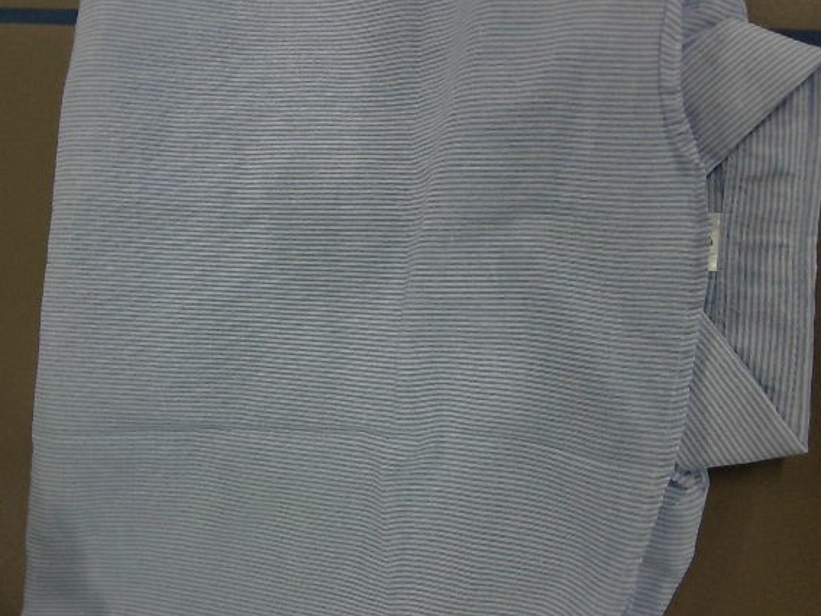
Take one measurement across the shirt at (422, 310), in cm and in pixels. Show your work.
Actual size ≈ 38.4 cm
Opposite edges: (42, 310), (813, 310)
Size in pixels = 813 − 42 = 771 px
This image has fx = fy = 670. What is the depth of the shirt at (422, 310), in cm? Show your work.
Distance from the camera = focal length × actual size ÷ size in pixels = 670 × 38.4 ÷ 771 = 33.4 cm
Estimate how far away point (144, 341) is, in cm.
35.5
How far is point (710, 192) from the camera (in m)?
0.29
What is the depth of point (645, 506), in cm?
27.3
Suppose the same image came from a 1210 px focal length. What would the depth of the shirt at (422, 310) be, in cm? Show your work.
Distance from the camera = focal length × actual size ÷ size in pixels = 1210 × 38.4 ÷ 771 = 60.3 cm
